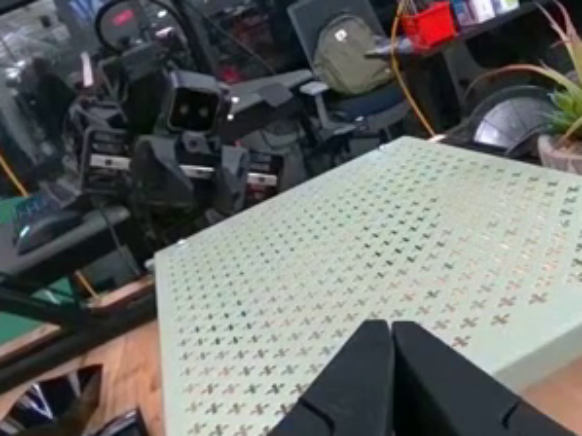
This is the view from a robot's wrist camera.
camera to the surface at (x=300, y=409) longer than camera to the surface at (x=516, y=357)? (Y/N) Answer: N
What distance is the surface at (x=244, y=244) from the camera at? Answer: 417 millimetres
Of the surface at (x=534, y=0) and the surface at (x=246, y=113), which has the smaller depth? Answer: The surface at (x=246, y=113)
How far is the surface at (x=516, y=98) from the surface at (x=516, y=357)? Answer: 2136 millimetres
